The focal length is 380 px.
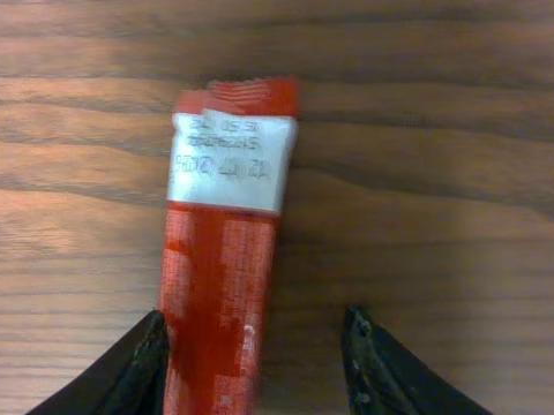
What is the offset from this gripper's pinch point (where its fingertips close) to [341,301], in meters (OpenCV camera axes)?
(0.024, -0.009, 0.007)

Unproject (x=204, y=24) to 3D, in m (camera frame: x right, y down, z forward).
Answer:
(-0.022, -0.054, 0.109)

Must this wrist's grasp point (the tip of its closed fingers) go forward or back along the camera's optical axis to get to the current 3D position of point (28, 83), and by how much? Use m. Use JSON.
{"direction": "forward", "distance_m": 0.017}

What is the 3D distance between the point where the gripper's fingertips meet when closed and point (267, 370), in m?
0.013

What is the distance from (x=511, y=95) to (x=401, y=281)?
57 millimetres

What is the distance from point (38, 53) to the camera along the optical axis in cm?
11.2

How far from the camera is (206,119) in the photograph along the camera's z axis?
3.85 inches

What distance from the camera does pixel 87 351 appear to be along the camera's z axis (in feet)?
0.346

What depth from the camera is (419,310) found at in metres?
0.100

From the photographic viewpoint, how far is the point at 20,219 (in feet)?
0.359

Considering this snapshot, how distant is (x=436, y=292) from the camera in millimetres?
100

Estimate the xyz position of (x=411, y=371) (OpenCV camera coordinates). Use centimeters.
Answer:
(2.2, 2.8, 6.5)

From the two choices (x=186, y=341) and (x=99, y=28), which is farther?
(x=99, y=28)

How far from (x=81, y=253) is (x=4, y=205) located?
1.20 inches

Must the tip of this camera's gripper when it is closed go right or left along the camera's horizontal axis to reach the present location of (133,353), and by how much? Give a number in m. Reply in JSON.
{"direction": "left", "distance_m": 0.020}

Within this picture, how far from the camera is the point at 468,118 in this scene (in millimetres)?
103

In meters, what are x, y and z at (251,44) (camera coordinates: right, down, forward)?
(-0.008, -0.047, 0.108)

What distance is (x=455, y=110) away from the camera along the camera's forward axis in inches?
4.06

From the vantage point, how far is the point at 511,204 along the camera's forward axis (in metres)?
0.101

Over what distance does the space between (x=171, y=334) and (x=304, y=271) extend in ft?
0.126

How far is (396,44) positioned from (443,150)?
0.032m

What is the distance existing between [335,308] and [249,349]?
0.026 meters

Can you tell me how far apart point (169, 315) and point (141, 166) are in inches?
1.73
